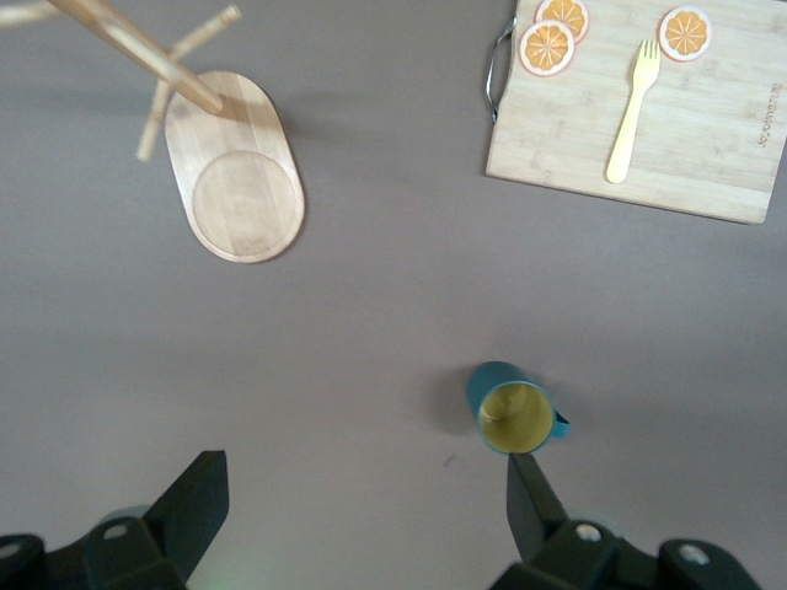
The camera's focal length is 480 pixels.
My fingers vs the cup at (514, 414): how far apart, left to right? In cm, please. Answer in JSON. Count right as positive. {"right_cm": 14.9}
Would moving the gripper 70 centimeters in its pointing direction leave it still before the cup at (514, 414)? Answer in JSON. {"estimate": false}
